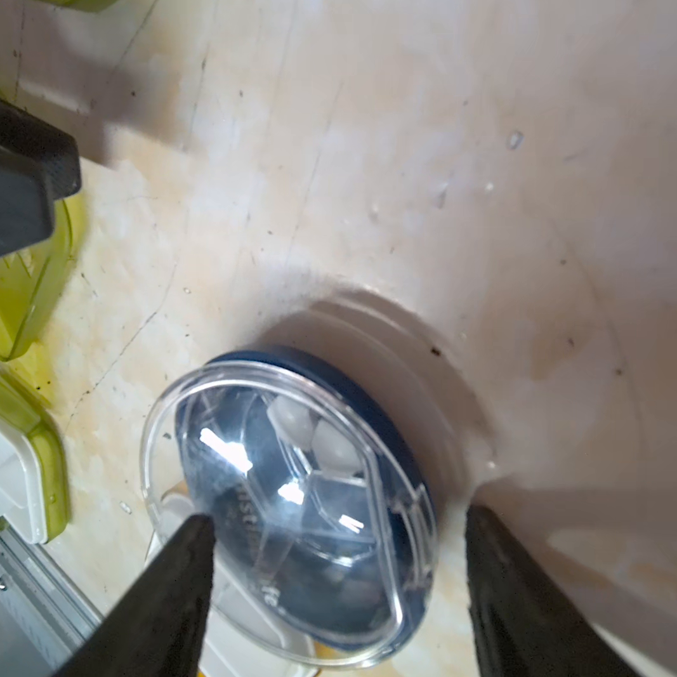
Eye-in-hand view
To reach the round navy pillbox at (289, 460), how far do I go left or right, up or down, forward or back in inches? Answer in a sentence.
0.5 in to the left, 0.3 in up and 0.7 in forward to get there.
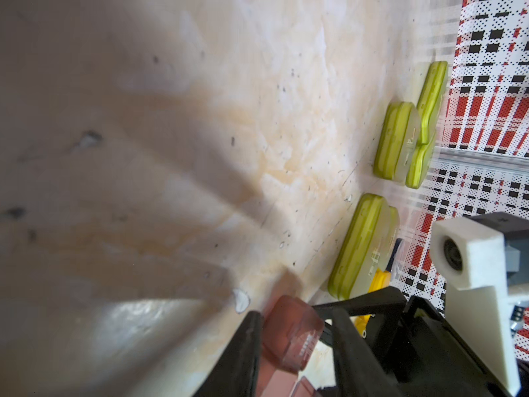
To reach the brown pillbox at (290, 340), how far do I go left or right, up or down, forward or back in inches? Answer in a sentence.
0.1 in to the left, 0.9 in down and 0.3 in forward to get there.
